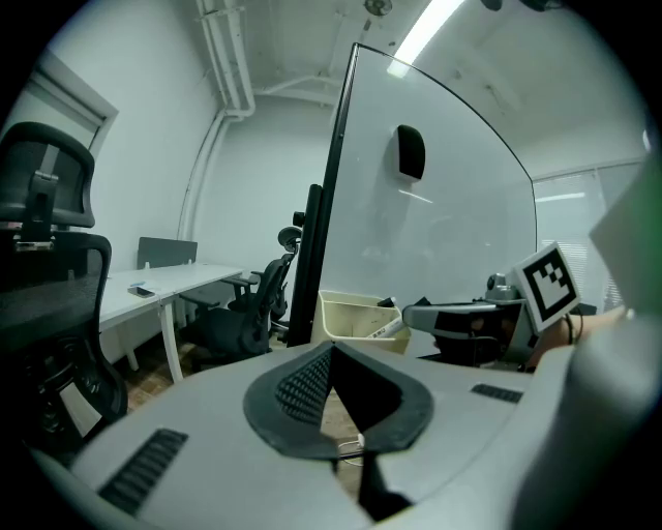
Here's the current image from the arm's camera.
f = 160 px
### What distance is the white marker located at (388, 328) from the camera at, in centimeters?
about 18.7 centimeters

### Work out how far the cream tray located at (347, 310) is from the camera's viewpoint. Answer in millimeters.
about 212 millimeters

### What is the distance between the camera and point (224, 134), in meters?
about 1.475 meters

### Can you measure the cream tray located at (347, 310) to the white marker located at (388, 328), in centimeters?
about 6.1 centimeters

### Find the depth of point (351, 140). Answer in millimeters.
about 243 millimeters

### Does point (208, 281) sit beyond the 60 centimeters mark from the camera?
yes

